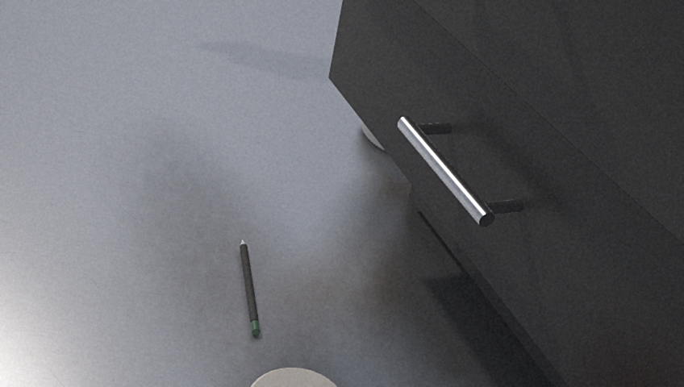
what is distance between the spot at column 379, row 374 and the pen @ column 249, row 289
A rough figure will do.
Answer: Around 14 centimeters.
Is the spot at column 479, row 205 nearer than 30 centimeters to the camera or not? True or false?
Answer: False.
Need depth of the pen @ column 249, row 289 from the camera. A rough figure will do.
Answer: The camera is 72 centimeters from the pen @ column 249, row 289.
